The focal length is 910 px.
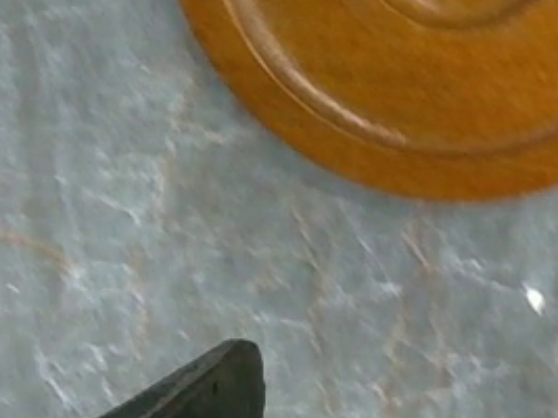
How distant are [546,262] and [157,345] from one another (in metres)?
0.092

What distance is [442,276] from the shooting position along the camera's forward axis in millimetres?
200

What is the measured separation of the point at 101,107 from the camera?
204 millimetres

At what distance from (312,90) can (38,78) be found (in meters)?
0.060

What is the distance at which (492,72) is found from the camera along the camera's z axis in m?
0.174

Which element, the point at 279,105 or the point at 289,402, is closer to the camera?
the point at 279,105

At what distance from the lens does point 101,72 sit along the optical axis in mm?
201

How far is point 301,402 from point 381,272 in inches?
1.55

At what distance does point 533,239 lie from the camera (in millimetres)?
192

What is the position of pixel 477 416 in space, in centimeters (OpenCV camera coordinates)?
(4.7, 5.0, 20.9)

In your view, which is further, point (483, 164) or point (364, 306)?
point (364, 306)

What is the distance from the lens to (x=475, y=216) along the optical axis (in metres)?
0.193

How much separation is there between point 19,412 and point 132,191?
0.067 m

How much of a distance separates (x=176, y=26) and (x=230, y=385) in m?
0.087

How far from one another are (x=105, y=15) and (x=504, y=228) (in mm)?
93

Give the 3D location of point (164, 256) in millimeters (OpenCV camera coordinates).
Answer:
(-24, 11, 213)

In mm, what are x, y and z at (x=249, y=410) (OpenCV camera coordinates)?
(-4, 32, 145)

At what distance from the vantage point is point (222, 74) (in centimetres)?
18.3

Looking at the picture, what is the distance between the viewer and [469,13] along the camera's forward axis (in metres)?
0.173

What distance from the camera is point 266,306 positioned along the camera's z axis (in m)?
0.212
